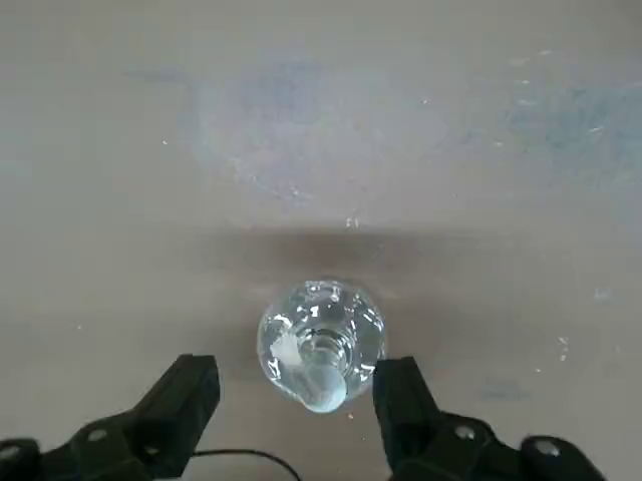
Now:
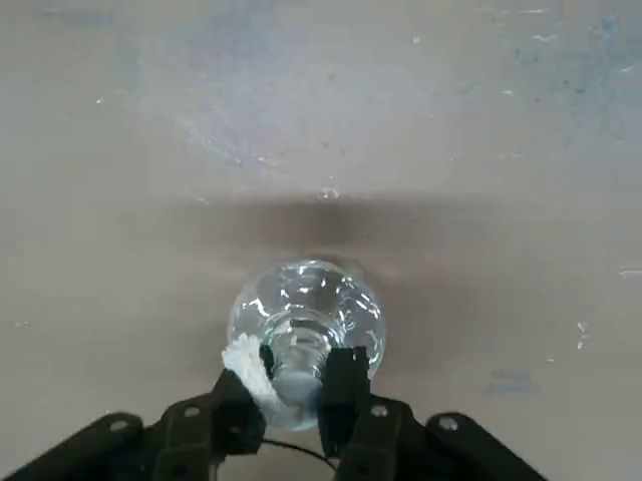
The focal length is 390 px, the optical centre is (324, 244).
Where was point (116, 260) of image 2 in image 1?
[167, 274]
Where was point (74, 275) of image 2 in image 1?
[130, 286]
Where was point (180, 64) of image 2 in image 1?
[231, 114]
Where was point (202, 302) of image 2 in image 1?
[238, 312]
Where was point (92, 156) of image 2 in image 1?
[153, 187]
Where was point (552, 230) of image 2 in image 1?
[537, 258]
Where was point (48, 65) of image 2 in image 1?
[123, 112]
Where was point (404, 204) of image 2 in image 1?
[414, 234]
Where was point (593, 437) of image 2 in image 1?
[575, 440]
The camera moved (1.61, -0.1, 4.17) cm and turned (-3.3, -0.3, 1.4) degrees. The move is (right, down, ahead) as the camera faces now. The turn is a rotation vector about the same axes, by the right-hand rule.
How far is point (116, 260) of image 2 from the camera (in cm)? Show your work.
In image 1: (167, 274)
Lens distortion: small
Without the rotation = (167, 274) rotated by (3.3, 0.3, -1.4) degrees = (170, 255)
Shift in x = 170 - 116 = 54 px
Pixels from centre = 170 - 324 = -154 px
Depth = (focal length * move right - pixels from centre * move ahead) / shift = (390 * 1.61 - (-154) * 4.17) / 54 = (627.9 - (-642.18)) / 54 = 1270.08 / 54 = 23.5 cm
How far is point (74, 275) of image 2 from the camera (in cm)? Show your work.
In image 1: (130, 286)
Lens distortion: small
Without the rotation = (130, 286) rotated by (3.3, 0.3, -1.4) degrees = (134, 268)
Shift in x = 134 - 74 = 60 px
Pixels from centre = 134 - 324 = -190 px
Depth = (focal length * move right - pixels from centre * move ahead) / shift = (390 * 1.61 - (-190) * 4.17) / 60 = (627.9 - (-792.3)) / 60 = 1420.2 / 60 = 23.7 cm
